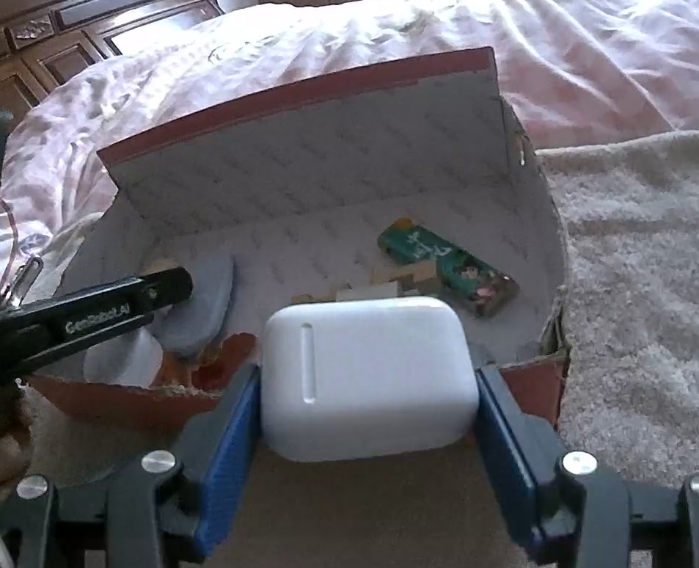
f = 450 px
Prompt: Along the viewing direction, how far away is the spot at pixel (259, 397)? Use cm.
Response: Depth: 10.9 cm.

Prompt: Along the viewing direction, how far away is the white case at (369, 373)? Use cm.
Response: Depth: 10.4 cm.

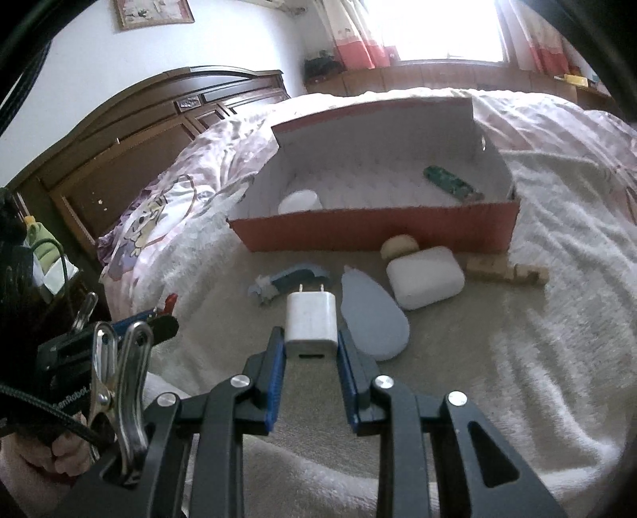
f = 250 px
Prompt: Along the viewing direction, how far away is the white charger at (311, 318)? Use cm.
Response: Depth: 11.1 cm.

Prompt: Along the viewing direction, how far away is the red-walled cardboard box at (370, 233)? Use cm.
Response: Depth: 19.3 cm.

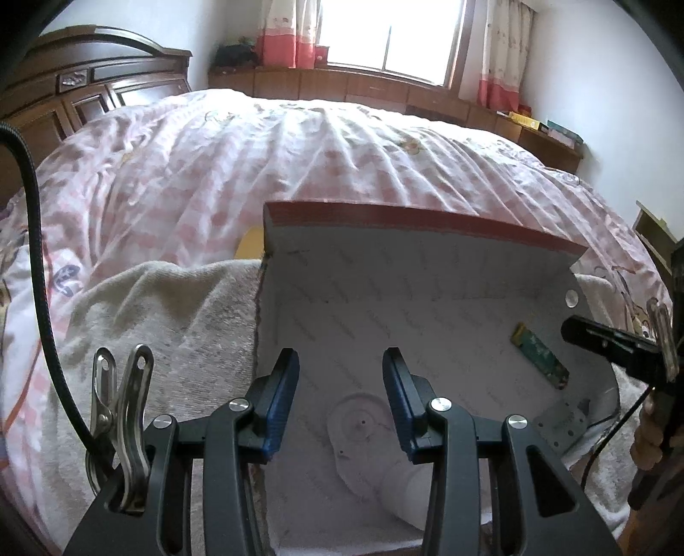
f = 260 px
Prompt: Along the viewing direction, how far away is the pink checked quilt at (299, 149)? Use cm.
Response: Depth: 34.9 cm.

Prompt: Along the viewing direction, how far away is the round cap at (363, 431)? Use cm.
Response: Depth: 14.4 cm.

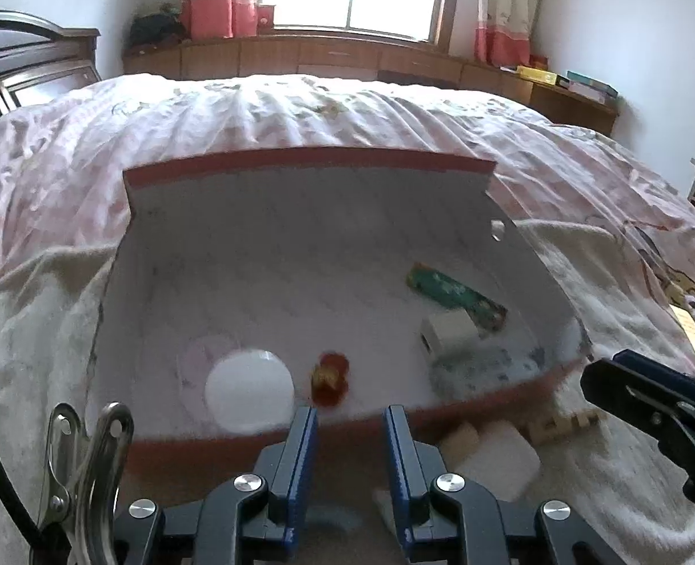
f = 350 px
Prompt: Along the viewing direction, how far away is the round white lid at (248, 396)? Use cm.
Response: Depth: 14.2 cm.

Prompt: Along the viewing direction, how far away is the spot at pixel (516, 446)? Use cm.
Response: Depth: 16.4 cm.

